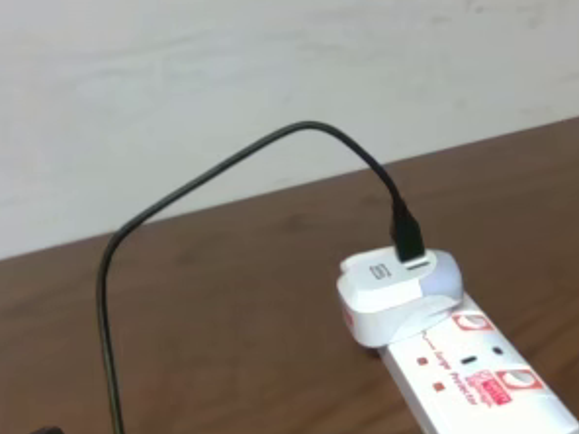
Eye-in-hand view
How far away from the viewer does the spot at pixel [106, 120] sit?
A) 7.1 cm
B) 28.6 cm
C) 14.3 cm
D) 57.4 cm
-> D
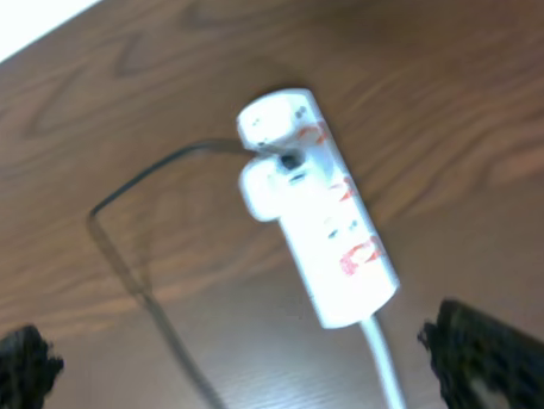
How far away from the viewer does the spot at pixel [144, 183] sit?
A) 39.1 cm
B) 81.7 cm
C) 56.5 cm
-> A
